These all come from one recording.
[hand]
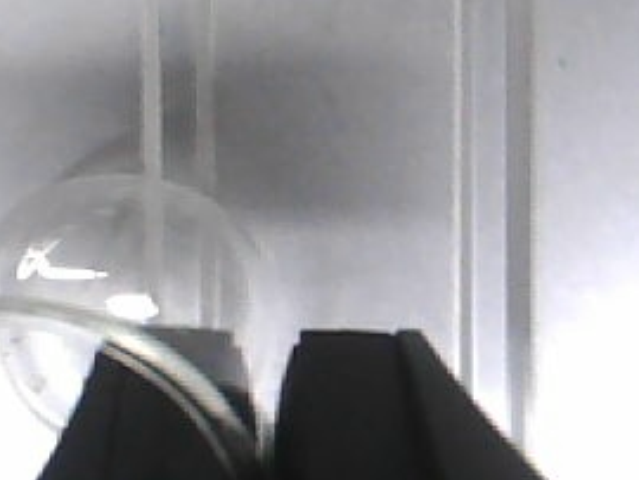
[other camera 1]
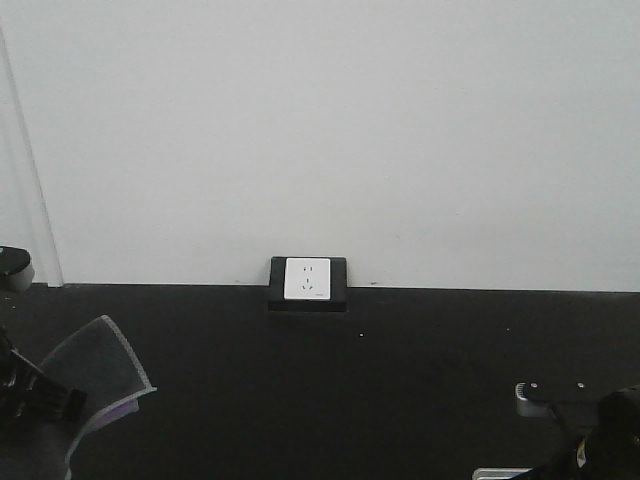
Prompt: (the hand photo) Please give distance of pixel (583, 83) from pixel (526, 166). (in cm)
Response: 1.4 cm

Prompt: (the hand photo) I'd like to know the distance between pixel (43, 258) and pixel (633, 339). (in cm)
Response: 8.5 cm

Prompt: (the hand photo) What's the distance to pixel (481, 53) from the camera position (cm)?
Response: 16.8 cm

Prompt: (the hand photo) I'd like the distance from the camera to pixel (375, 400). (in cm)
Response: 10.6 cm

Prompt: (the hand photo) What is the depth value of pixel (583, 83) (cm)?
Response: 17.0 cm

